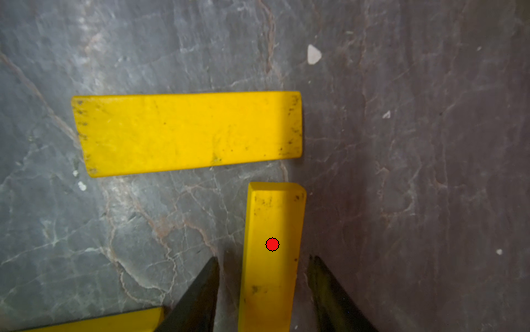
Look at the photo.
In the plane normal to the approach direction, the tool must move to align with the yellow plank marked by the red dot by 0.2 inches to the right and 0.7 inches up.
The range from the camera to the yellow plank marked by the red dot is 3.4 inches.
